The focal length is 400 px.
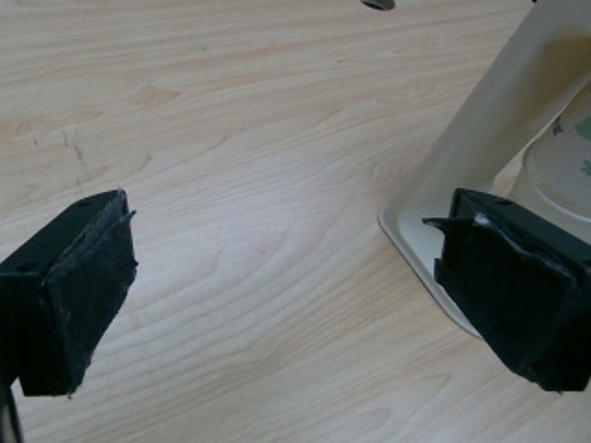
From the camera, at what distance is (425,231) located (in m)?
0.301

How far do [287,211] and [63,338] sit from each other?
0.236m

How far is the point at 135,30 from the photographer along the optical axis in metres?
0.378

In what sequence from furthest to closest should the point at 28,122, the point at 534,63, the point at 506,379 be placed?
the point at 28,122
the point at 506,379
the point at 534,63

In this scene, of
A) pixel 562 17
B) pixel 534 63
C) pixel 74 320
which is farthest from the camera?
pixel 534 63

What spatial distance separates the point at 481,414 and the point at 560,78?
0.193 meters

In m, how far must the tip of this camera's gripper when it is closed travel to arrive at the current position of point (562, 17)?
0.154

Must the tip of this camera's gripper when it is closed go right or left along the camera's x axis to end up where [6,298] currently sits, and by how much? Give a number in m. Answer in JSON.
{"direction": "left", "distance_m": 0.044}

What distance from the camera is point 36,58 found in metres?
0.328

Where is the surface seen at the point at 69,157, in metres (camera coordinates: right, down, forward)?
(-0.166, -0.047, 0.281)

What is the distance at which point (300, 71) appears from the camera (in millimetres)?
396

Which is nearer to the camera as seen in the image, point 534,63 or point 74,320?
point 74,320

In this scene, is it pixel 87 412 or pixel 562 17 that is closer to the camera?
pixel 562 17

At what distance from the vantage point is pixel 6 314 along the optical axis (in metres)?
0.064

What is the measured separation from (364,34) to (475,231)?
42.6 centimetres

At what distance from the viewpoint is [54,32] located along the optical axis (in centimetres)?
35.2

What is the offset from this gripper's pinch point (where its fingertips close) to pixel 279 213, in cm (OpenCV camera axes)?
(-0.8, -0.2, 19.0)

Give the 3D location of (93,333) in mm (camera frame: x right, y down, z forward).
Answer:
(-42, 23, 79)

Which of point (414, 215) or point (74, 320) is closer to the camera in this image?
point (74, 320)

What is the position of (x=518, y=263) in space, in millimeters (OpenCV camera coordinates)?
(43, 8, 81)

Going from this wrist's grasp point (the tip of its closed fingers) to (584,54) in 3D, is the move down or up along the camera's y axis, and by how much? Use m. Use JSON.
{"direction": "up", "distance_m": 0.073}

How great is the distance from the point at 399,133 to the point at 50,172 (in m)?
0.292

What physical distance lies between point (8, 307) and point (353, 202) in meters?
0.274

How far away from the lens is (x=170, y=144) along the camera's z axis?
1.014 feet

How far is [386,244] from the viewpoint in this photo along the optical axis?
0.303 meters

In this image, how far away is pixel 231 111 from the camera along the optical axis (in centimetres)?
34.5

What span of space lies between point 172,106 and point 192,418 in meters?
0.242
